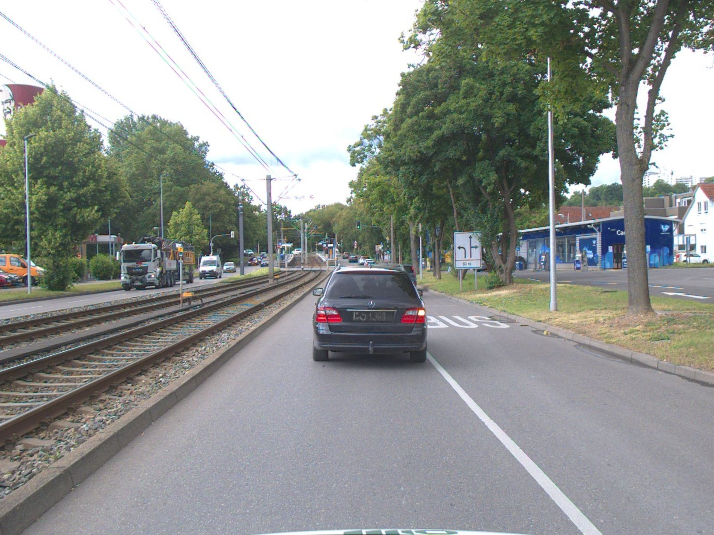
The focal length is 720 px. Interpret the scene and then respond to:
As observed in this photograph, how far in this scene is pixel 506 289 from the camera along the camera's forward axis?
99.3 ft

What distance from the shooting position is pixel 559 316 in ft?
58.7

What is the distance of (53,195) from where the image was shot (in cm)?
4138

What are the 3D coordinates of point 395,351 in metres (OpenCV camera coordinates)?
(0.55, 1.14, 10.25)

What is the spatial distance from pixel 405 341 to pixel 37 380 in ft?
16.2

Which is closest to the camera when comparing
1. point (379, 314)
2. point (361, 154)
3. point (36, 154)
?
point (379, 314)

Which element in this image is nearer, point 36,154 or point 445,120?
point 445,120

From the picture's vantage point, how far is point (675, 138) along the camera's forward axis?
1518cm

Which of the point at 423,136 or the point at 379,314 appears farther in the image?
the point at 423,136

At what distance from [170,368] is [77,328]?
26.2 feet

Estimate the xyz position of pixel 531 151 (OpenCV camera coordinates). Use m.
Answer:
(7.11, -4.50, 29.27)

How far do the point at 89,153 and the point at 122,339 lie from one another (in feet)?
104

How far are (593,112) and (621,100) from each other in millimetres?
15888

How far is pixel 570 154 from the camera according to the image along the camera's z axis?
3391cm

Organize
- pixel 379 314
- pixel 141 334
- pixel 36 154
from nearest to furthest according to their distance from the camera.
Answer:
1. pixel 379 314
2. pixel 141 334
3. pixel 36 154

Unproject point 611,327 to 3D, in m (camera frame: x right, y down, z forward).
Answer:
(5.06, 1.14, 14.29)

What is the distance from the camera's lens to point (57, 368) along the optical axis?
10.3 m

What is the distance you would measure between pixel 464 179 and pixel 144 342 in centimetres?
1847

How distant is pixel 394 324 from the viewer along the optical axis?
33.4 ft

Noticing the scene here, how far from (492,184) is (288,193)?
25.7 meters

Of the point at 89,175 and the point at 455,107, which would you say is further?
the point at 89,175

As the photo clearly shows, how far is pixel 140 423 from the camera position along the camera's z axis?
6461mm

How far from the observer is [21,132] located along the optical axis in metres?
42.6
